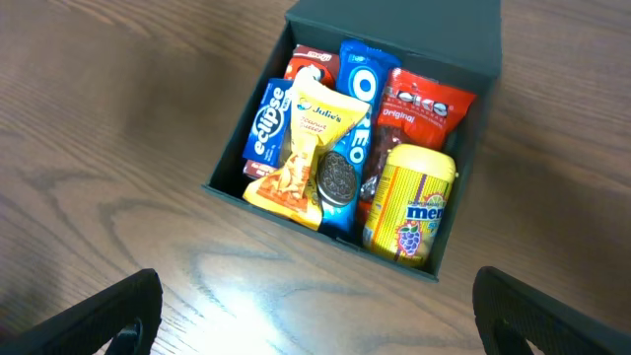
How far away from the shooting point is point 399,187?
9.64 inches

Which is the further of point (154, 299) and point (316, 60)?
point (316, 60)

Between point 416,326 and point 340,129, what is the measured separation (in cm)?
19.4

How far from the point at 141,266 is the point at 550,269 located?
1.318ft

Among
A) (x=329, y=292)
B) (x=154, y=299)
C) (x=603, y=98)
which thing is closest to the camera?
(x=154, y=299)

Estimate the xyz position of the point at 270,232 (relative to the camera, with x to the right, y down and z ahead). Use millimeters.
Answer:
(-43, 58, 328)

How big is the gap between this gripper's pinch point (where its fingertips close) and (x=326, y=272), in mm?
227

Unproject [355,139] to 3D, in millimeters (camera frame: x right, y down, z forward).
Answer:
(37, -31, 274)

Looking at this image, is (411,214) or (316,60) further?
(316,60)

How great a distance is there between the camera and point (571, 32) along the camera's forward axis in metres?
0.364

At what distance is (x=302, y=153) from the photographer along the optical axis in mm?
251

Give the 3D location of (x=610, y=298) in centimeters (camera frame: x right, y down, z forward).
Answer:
(26.9, 11.0, 28.6)

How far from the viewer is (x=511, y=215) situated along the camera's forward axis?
12.34 inches

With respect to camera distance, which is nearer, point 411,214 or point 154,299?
point 154,299

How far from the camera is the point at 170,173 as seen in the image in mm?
356

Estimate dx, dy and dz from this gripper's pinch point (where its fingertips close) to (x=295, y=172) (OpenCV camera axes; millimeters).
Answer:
(-13, -38, 154)

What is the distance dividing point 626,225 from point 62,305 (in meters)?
0.562

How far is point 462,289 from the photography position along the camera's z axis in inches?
11.75

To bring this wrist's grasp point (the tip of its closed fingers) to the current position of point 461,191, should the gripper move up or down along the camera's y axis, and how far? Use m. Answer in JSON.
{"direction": "up", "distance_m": 0.023}

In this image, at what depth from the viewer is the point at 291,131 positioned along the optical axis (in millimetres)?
276

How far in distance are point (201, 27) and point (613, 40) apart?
1.588 feet

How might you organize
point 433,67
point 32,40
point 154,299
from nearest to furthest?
point 154,299, point 433,67, point 32,40

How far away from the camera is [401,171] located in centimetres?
24.7

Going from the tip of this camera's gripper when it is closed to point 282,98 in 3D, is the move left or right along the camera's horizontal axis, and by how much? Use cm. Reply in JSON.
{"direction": "left", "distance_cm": 2.6}

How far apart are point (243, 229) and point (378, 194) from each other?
0.149m

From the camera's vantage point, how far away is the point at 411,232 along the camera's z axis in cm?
24.1

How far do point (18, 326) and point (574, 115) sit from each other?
2.022ft
